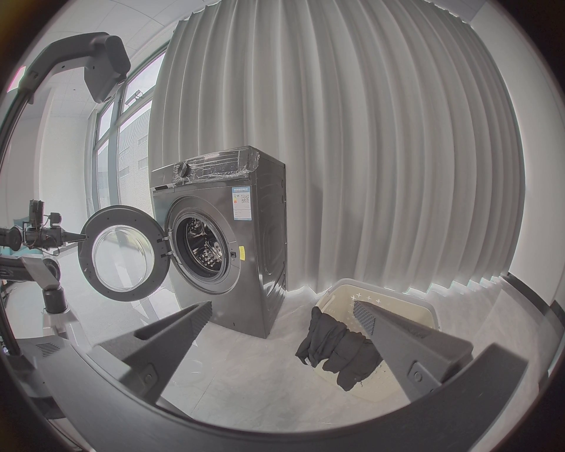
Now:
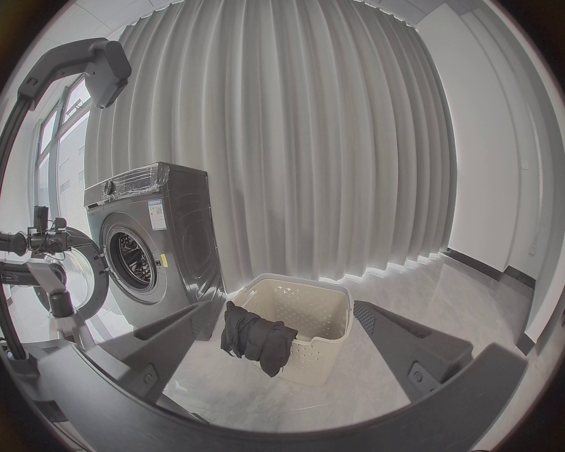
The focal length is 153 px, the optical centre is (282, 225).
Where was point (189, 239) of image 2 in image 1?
[268, 232]
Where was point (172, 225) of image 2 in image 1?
[256, 215]
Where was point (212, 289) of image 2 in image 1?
[277, 286]
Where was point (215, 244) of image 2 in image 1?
[285, 239]
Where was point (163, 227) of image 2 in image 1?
[248, 217]
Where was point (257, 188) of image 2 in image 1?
[336, 185]
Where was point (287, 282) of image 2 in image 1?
[367, 290]
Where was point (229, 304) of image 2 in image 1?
[315, 309]
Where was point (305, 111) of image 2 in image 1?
[388, 107]
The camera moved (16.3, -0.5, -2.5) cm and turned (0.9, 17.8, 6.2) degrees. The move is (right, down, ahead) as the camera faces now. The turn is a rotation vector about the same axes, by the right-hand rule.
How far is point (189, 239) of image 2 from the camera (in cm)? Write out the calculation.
Match in image 1: (268, 232)
Lens distortion: too large to triangulate
Depth ≈ 59.3 cm
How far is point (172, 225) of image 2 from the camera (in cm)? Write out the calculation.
Match in image 1: (256, 215)
Lens distortion: too large to triangulate
Depth ≈ 48.3 cm
